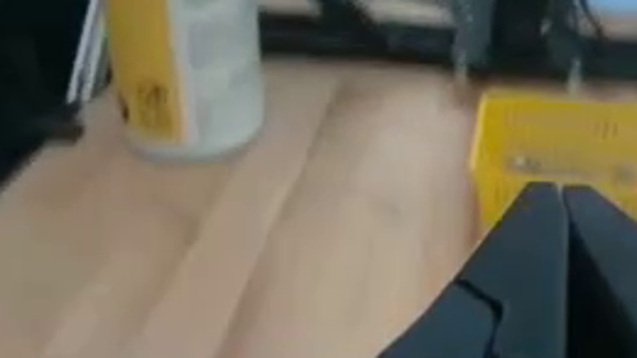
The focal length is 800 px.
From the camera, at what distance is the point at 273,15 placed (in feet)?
2.663

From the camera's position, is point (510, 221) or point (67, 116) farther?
point (67, 116)

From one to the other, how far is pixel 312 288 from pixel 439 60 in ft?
1.050

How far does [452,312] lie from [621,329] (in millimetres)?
15

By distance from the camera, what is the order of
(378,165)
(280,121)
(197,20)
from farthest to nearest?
1. (280,121)
2. (378,165)
3. (197,20)

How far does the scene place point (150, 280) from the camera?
0.527 meters

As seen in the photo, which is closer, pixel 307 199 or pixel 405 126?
pixel 307 199

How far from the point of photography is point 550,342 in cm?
6.5

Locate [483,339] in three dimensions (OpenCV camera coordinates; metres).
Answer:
(0.013, 0.013, 0.065)

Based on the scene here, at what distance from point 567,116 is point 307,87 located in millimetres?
248

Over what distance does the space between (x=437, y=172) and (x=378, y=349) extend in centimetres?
18.1

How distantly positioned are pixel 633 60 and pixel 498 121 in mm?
225

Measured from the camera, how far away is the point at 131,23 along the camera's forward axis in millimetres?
578

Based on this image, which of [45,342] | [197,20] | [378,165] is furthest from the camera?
[378,165]

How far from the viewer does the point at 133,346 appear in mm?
482

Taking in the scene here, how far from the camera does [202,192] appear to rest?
601 millimetres

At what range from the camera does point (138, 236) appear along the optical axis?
562mm

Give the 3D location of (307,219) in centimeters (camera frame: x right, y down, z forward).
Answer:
(-0.5, 2.7, 56.9)

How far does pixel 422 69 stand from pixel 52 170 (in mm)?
321

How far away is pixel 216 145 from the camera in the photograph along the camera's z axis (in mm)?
631

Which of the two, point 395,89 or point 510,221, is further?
point 395,89

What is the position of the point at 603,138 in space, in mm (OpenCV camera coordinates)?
(214, -28, 576)

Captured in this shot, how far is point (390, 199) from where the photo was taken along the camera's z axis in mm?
583
